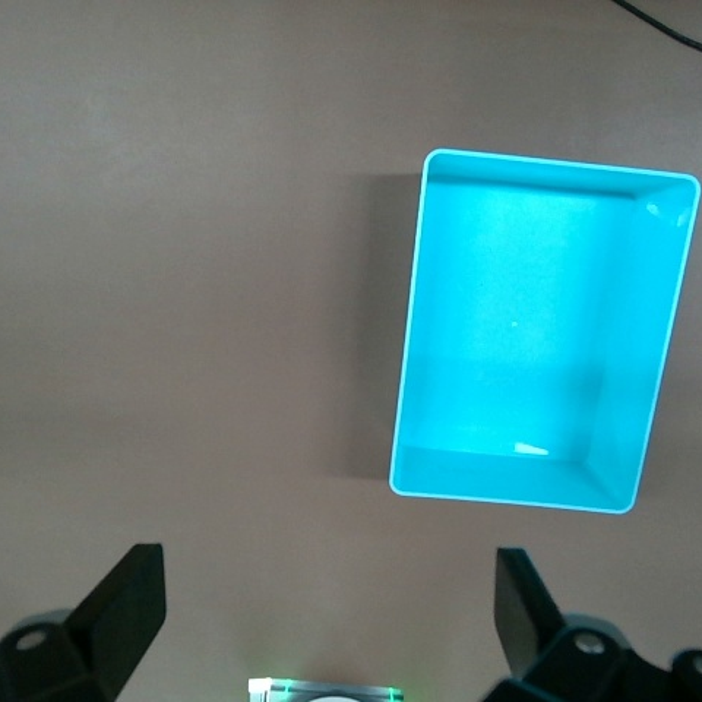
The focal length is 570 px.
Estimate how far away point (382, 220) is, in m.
0.590
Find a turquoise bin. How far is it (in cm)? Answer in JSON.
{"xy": [549, 262], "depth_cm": 59.5}
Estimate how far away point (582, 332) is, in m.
0.610
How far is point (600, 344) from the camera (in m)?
0.612
